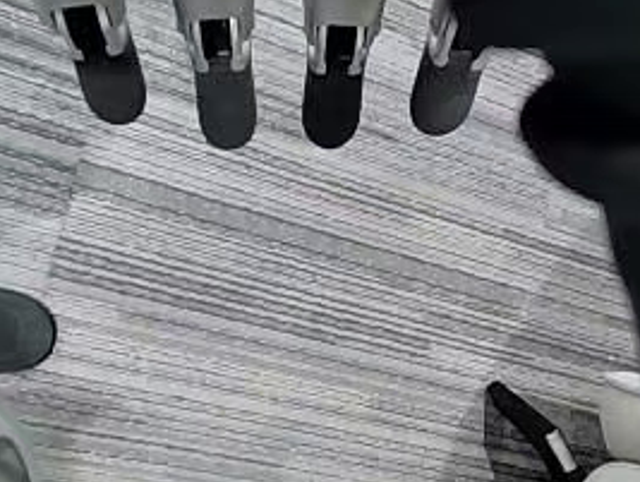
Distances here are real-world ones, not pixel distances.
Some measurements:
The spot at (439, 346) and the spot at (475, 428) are 8.5 centimeters apart.
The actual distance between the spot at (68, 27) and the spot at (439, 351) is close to 57.3 centimeters.
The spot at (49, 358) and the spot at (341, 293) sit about 24.1 centimeters from each other.
